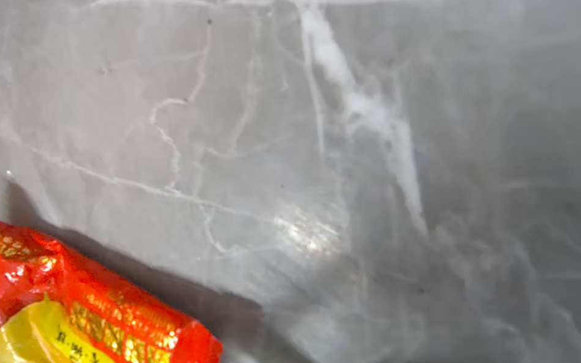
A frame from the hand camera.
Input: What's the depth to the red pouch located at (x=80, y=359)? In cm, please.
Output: 12.0 centimetres
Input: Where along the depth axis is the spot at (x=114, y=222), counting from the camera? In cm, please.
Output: 12.3 centimetres
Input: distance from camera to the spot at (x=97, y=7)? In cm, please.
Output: 11.0 centimetres
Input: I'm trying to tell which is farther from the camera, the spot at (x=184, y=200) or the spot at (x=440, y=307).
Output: the spot at (x=184, y=200)
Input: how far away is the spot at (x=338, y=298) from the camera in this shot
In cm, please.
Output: 9.7 centimetres
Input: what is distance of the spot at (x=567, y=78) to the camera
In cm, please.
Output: 7.3 centimetres
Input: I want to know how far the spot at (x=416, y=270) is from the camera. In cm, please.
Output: 8.9 centimetres
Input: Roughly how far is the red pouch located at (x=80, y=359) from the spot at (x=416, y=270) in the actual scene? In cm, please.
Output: 10.2 centimetres
